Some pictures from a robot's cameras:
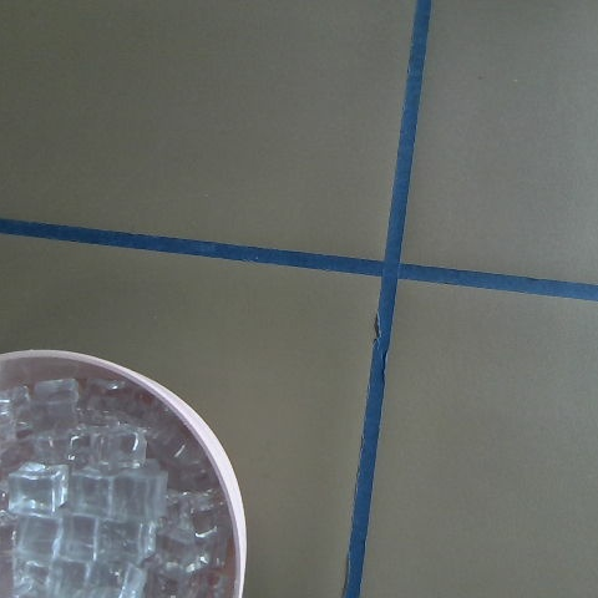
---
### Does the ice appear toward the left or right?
left

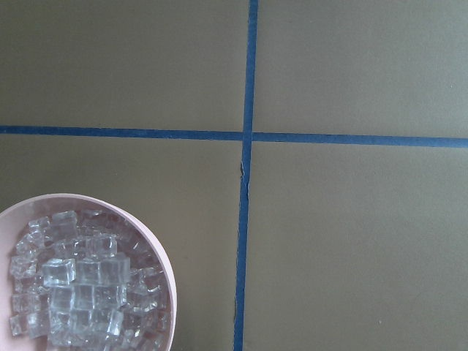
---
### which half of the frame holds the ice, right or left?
left

